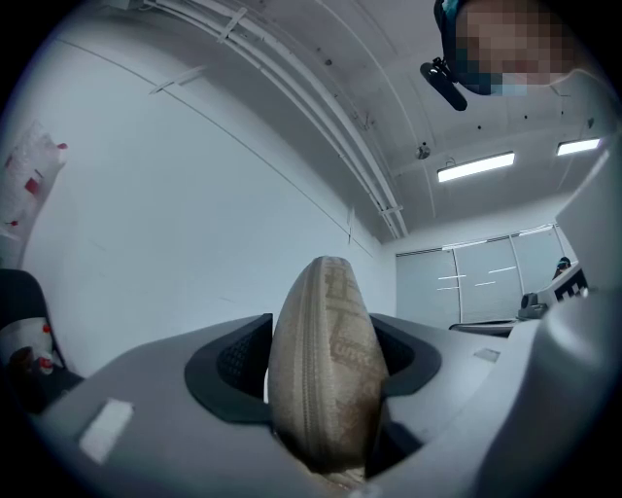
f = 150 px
> The spot at column 445, row 252 from the spot at column 325, row 159, distance (feet)? A rough figure will do.
8
> How far does the camera sit from the spot at column 245, row 266 (feet)? A rough figure will do.
3
> What is the distance between the camera and the spot at column 445, row 252 (feet)? A rough figure will do.
6
> How far into the scene is the spot at column 417, row 292, counting from the camera (feet)? A rough figure will do.
7
